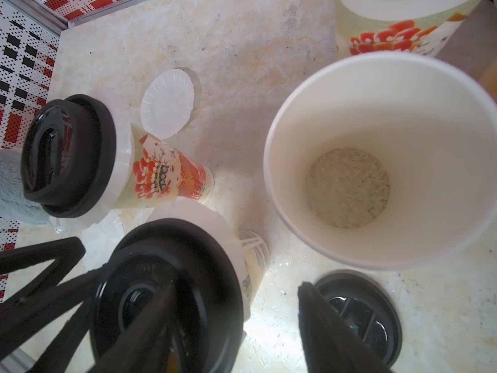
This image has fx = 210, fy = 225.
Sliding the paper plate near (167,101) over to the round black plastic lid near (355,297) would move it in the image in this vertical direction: down.
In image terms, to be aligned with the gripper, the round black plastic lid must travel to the left.
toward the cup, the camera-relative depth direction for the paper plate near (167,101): closer
